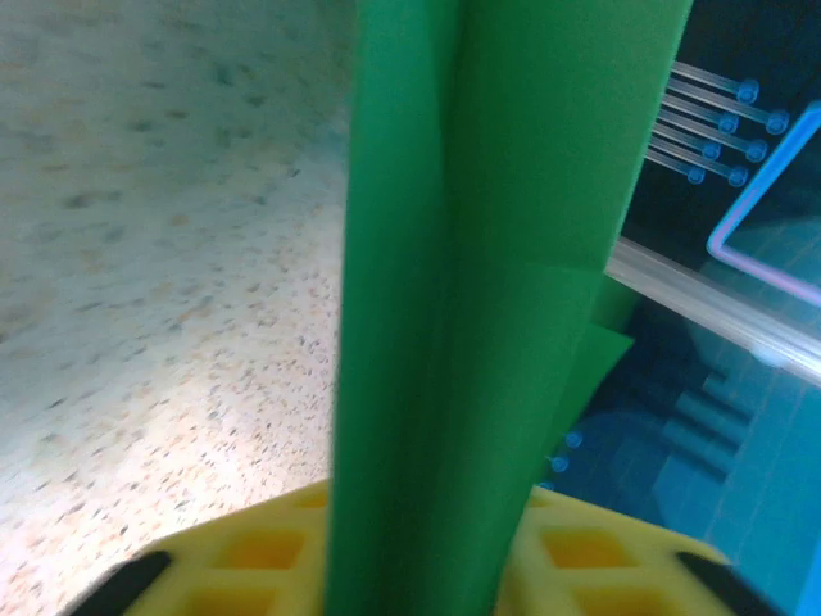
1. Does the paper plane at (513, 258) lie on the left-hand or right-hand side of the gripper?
Right.
